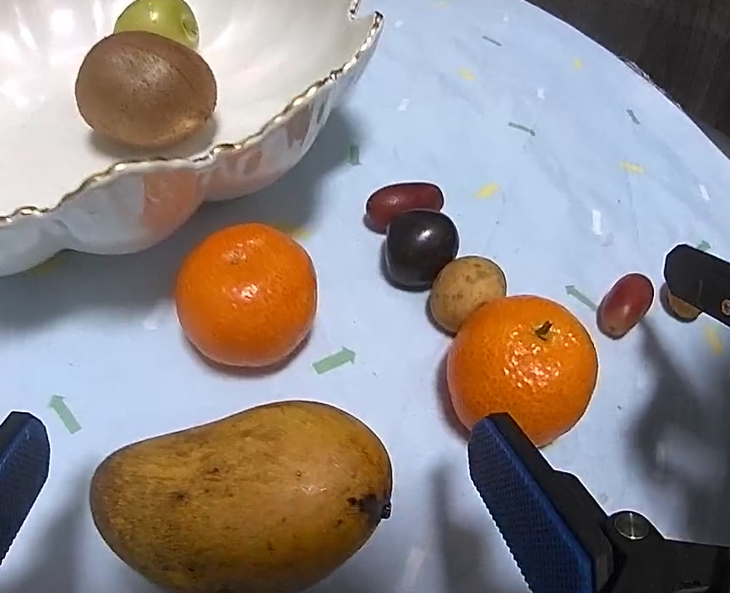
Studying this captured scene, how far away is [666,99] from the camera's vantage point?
29.8 cm

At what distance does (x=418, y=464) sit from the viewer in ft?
0.49

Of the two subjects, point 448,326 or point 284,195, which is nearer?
point 448,326

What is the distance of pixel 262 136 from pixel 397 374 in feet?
0.28

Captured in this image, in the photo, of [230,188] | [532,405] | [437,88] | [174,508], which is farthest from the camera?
[437,88]

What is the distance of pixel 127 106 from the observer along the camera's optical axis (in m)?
0.18

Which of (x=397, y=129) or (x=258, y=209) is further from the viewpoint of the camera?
(x=397, y=129)

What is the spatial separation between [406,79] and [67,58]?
0.701ft

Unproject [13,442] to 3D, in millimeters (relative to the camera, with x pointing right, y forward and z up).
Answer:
(-67, 82, -30)

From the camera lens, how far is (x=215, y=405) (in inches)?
6.06

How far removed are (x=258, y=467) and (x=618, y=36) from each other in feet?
1.58

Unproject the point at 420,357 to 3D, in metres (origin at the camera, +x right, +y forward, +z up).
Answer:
(0.019, 0.173, -0.020)

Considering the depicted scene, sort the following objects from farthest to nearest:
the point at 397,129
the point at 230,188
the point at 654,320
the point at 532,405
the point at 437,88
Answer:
1. the point at 437,88
2. the point at 397,129
3. the point at 654,320
4. the point at 230,188
5. the point at 532,405

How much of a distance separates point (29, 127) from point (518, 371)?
10.21 inches

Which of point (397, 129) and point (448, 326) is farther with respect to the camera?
point (397, 129)

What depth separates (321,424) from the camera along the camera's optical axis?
12.1 centimetres

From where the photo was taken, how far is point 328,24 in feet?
0.75

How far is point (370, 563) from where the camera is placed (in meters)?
0.13

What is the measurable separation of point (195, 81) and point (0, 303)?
121 mm

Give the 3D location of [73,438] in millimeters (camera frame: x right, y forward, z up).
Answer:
(-88, 138, -46)

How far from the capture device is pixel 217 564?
0.328 feet

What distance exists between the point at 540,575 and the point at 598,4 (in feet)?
1.58

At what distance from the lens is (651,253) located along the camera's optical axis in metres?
0.21
